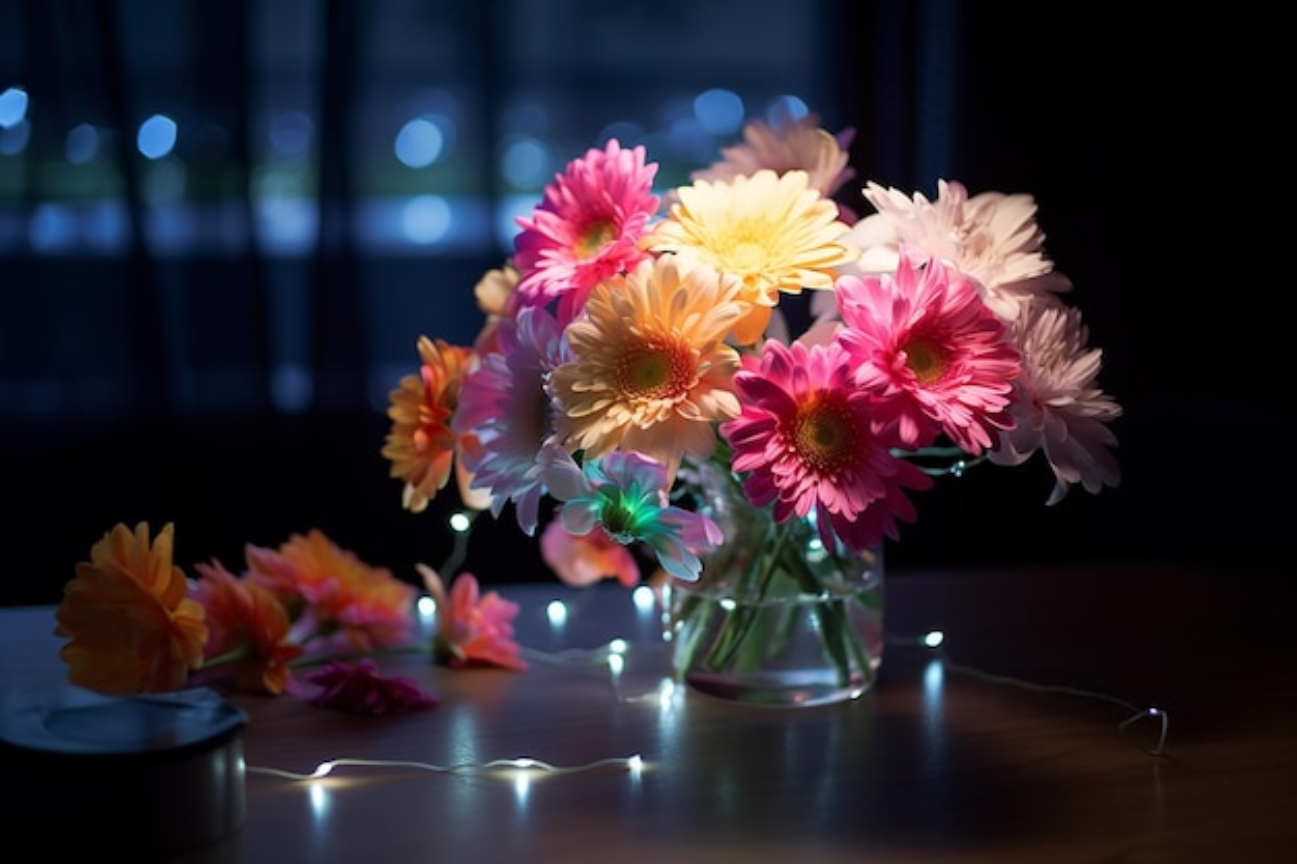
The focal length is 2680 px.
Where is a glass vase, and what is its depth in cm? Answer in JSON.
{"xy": [773, 608], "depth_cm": 133.0}
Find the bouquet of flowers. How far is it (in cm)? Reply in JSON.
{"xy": [751, 361], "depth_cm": 125.5}
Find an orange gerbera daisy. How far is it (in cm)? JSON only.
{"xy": [651, 363], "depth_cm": 125.5}
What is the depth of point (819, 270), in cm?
128.9
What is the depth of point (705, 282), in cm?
125.2
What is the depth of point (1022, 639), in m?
1.482
